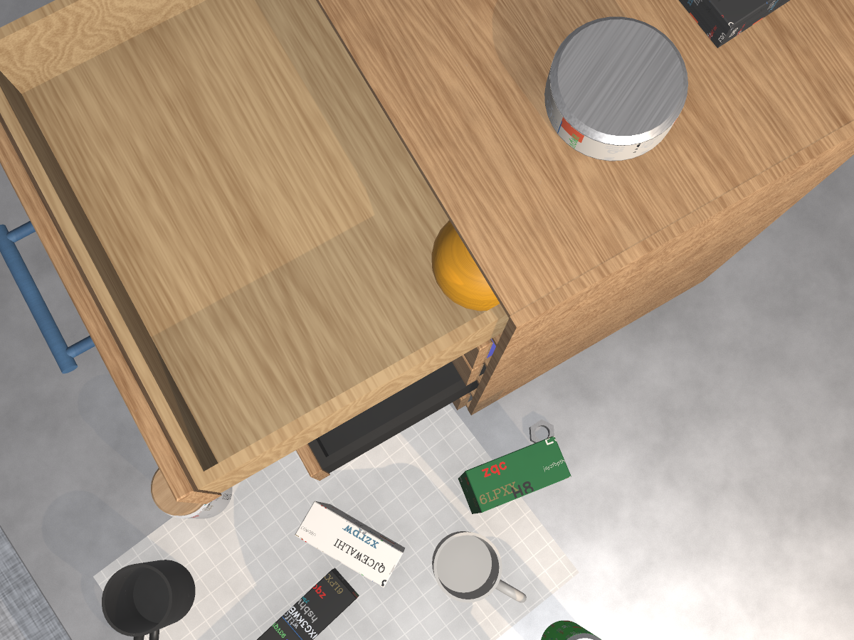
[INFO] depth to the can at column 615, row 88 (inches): 24
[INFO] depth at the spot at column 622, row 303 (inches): 33
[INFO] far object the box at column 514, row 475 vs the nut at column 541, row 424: nut
